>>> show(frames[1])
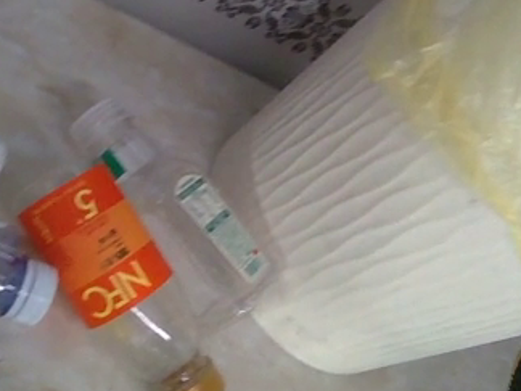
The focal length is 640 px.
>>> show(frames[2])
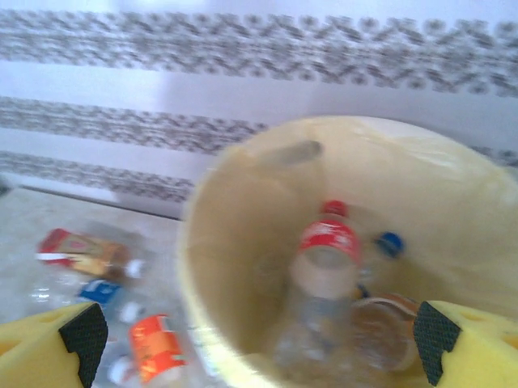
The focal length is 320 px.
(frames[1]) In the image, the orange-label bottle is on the left.
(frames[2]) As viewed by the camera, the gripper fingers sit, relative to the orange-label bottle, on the right.
